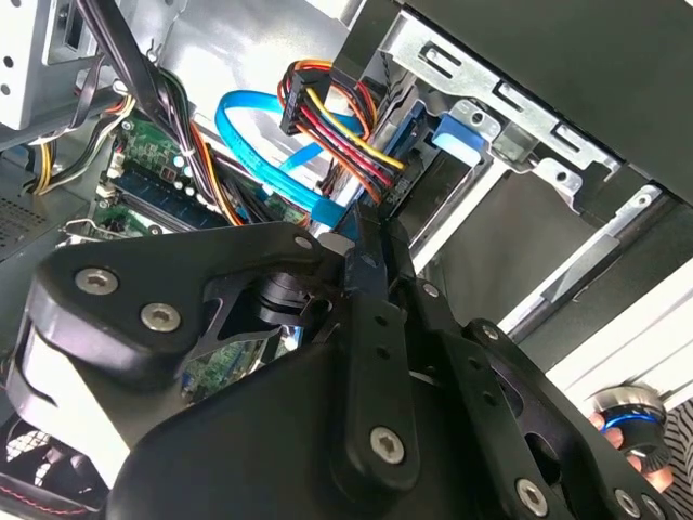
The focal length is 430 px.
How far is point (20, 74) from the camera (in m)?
0.144
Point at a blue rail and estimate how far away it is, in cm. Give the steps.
Location: (459, 128)
Endpoints: (437, 127), (482, 153)
Size in the image = √((482 − 437)² + (153 − 127)²) = 52 px
Physical size ≈ 1.7 cm
Distance = focal length × physical size / size in the image = 430 × 1.7 / 52 = 14.1 cm
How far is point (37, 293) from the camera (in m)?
0.068
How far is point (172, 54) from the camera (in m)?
0.291
